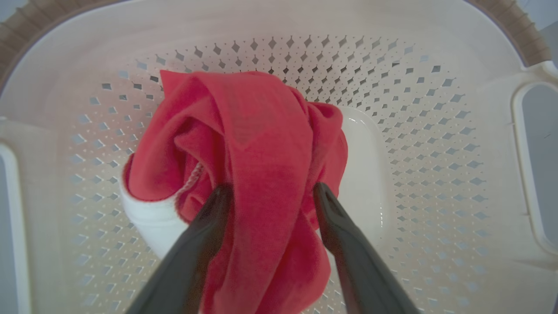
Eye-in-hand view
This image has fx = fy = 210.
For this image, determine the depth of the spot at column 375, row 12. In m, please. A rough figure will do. Roughly 0.14 meters.
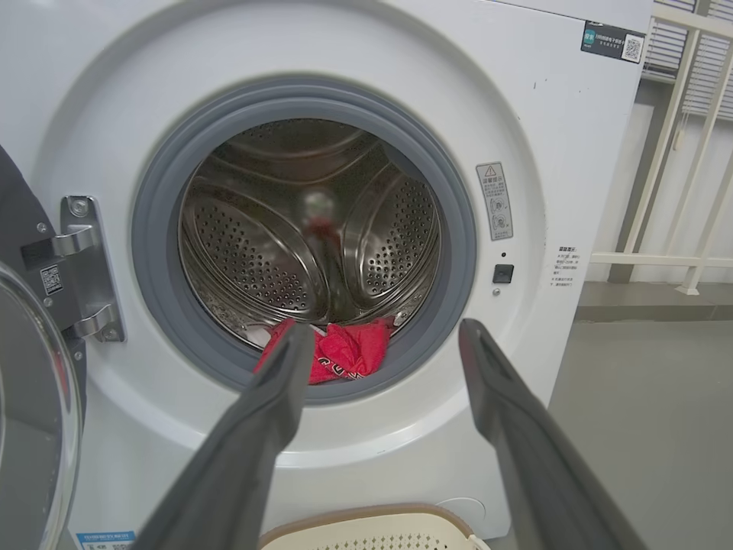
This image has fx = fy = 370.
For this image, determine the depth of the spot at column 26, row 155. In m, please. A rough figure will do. Roughly 0.31 meters.
